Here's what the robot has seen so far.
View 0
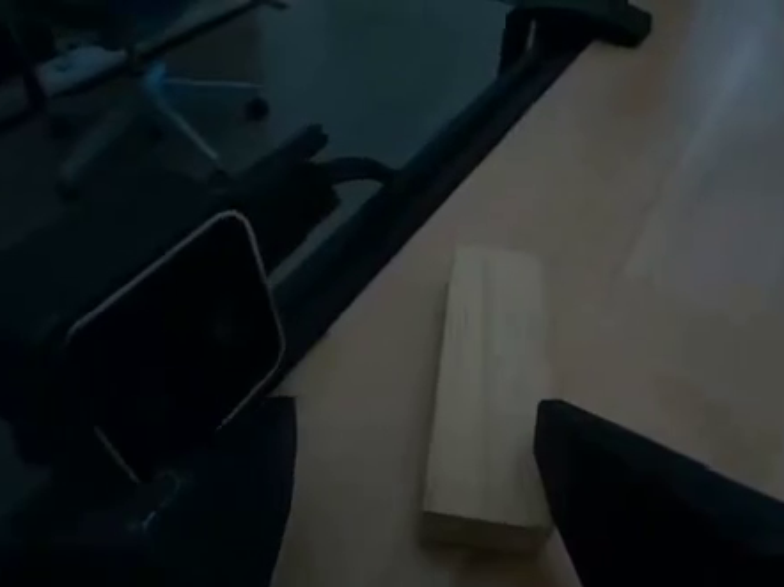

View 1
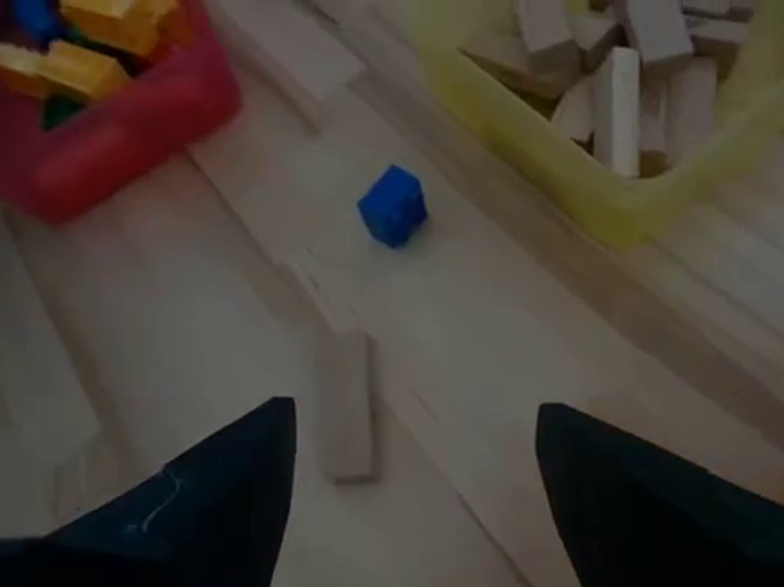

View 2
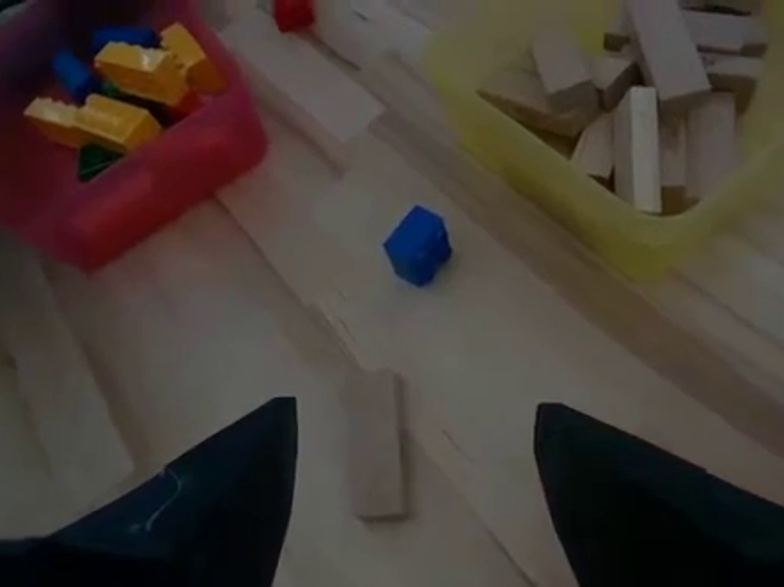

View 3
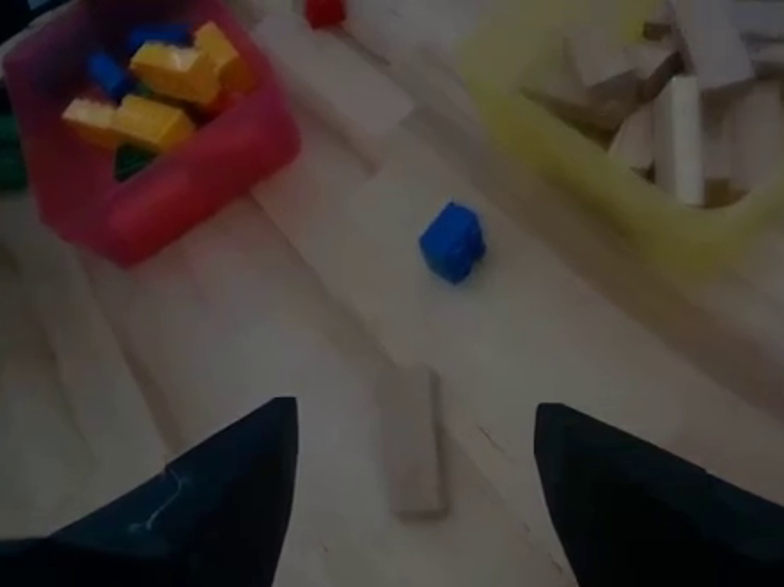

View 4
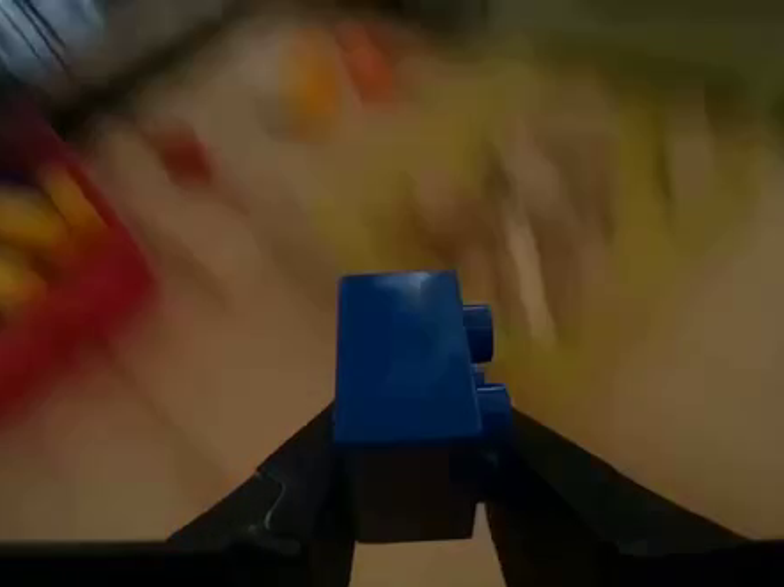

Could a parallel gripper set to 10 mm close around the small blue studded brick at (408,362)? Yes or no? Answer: no
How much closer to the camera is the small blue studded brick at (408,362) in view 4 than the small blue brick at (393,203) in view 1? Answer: 225 mm
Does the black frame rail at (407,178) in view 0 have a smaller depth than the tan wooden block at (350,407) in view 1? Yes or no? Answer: yes
